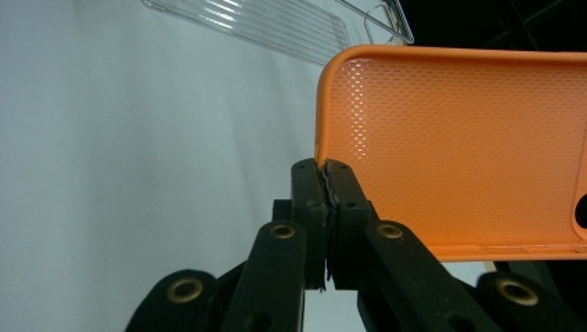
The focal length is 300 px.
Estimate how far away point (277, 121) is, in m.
0.25
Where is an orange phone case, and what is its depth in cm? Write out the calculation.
Position in the image: (453, 125)
Edge pixels: (451, 49), (451, 259)
Apparent size = 259 - 49 = 210 px
Actual size ≈ 7.1 cm
Depth = focal length · actual size / apparent size = 300 · 7.1 / 210 = 10.1 cm
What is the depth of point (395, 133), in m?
0.10
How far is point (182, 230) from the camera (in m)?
0.17
